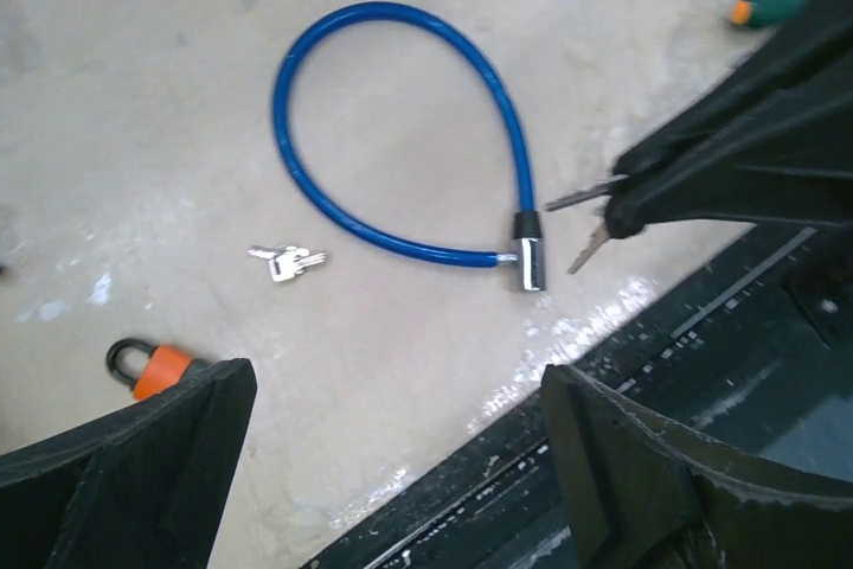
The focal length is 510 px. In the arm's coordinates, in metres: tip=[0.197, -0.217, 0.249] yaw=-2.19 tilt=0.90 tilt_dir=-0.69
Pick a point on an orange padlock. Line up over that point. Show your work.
Orange padlock: at (170, 366)
Going straight down, the gripper lands at: (379, 338)
Offset right in the picture ≈ -0.143 m
Offset up in the picture ≈ -0.020 m
Picture right, in the arm's axes = (cos(yaw), sin(yaw)) = (cos(-2.19), sin(-2.19)) = (-0.580, -0.814)
Picture up, in the arm's axes = (-sin(yaw), cos(yaw)) = (0.814, -0.580)
Move = offset right * picture right + offset up * picture up = -0.143 * (-0.580, -0.814) + (-0.020) * (0.814, -0.580) = (0.067, 0.128) m
Target = tip + move = (0.197, -0.217) + (0.067, 0.128) = (0.264, -0.089) m
Distance to move = sqrt(0.067^2 + 0.128^2) = 0.144 m
Already lined up (within 0.02 m)? 0.144 >= 0.02, so no
